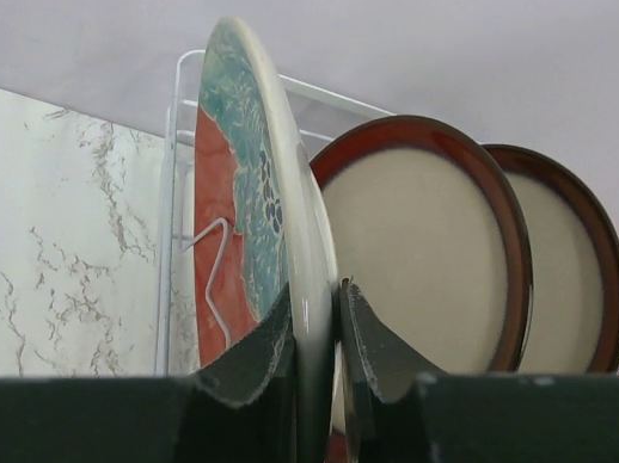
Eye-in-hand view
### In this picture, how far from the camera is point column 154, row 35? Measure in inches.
11.4 inches.

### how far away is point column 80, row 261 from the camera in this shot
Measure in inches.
12.0 inches.

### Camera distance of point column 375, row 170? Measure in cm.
28.1 centimeters.

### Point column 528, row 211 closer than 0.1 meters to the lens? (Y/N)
N.

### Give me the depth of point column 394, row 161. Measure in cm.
27.3 centimeters.

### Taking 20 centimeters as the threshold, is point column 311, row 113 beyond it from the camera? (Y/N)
Y.

